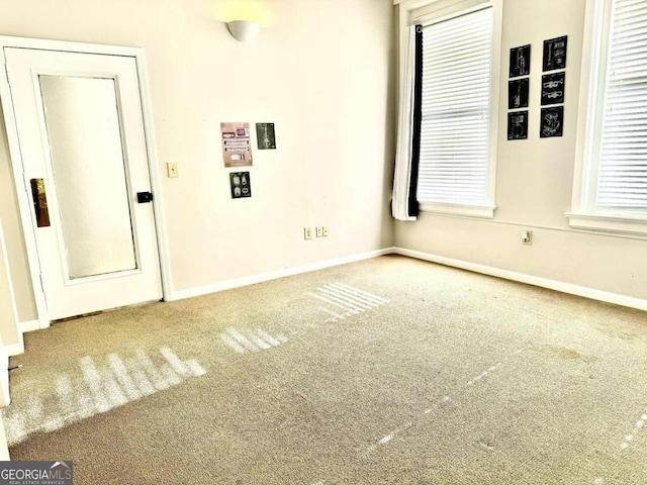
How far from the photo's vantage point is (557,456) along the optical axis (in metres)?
1.68

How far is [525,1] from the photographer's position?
3518 mm

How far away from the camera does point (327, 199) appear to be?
14.7ft

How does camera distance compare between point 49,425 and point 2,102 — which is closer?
point 49,425

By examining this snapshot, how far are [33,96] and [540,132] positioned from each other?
3888 millimetres

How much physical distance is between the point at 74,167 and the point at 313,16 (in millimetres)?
2563

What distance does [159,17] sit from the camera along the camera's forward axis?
3.34 meters

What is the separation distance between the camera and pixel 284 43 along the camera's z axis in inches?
156

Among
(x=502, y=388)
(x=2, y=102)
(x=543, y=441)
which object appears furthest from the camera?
(x=2, y=102)

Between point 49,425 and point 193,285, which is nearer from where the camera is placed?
point 49,425

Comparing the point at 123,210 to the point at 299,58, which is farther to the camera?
the point at 299,58

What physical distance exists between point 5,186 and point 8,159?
188mm

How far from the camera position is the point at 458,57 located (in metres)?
4.13

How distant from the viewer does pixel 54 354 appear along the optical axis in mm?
2727

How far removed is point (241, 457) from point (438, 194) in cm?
351

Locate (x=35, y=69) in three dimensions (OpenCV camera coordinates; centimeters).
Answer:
(-200, -120, 295)

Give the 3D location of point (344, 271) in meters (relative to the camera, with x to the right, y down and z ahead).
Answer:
(0.22, 0.30, 4.42)

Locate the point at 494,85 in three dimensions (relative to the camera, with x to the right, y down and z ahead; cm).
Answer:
(154, -142, 383)

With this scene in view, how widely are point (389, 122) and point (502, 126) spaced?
136cm

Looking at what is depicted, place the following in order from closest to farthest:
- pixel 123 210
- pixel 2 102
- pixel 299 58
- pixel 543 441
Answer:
pixel 543 441, pixel 2 102, pixel 123 210, pixel 299 58

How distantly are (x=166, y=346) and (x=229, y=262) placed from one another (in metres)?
1.27

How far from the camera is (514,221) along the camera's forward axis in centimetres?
388

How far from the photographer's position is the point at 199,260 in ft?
12.5
